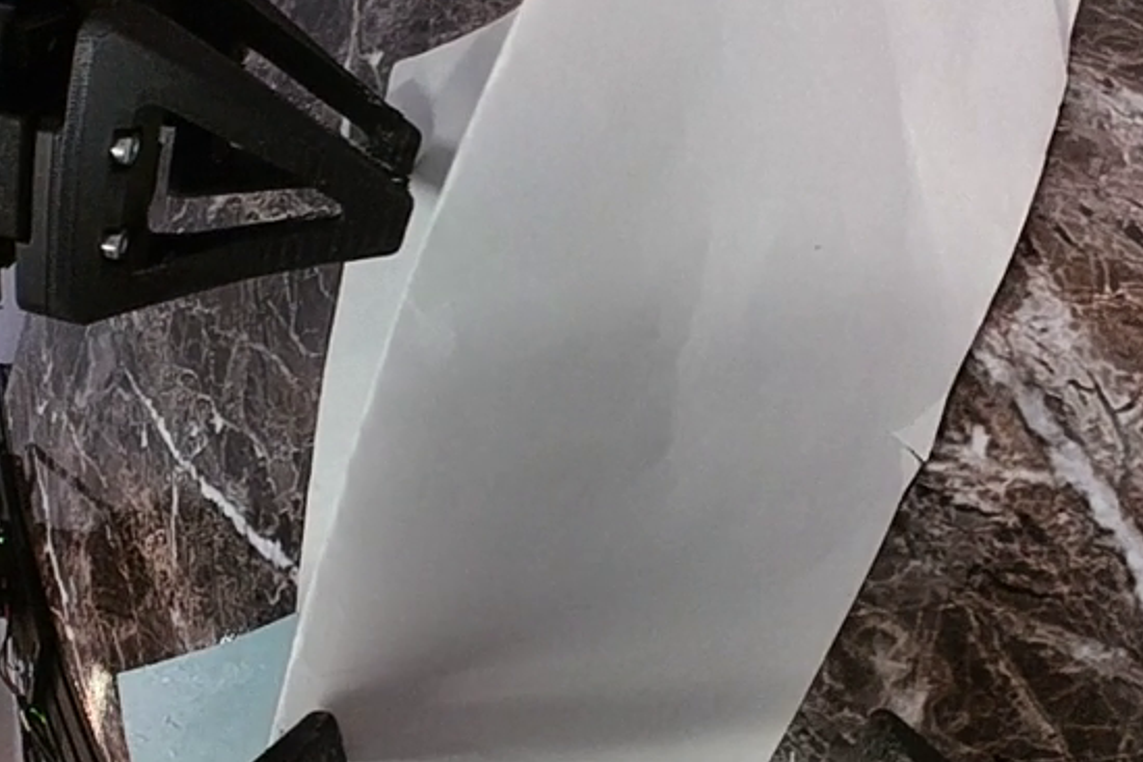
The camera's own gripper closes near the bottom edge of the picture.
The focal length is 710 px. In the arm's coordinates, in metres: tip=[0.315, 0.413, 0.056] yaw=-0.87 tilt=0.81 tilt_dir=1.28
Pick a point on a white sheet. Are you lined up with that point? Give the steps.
White sheet: pixel (585, 619)
Spot straight below the gripper: (676, 715)
Gap right in the picture ≈ -0.011 m
Gap up in the picture ≈ 0.018 m
Picture right, in the arm's axes = (cos(yaw), sin(yaw)) = (cos(-0.87), sin(-0.87)) = (0.645, -0.764)
Picture up, in the arm's axes = (-sin(yaw), cos(yaw)) = (0.764, 0.645)
Move = gap right × picture right + gap up × picture up = -0.011 × (0.645, -0.764) + 0.018 × (0.764, 0.645) = (0.007, 0.020) m
Target = tip + move = (0.315, 0.413) + (0.007, 0.020) = (0.322, 0.433) m
Length of the move = √(0.007² + 0.020²) = 0.021 m
Lined up (within 0.02 m)? 0.021 ≥ 0.02, so no
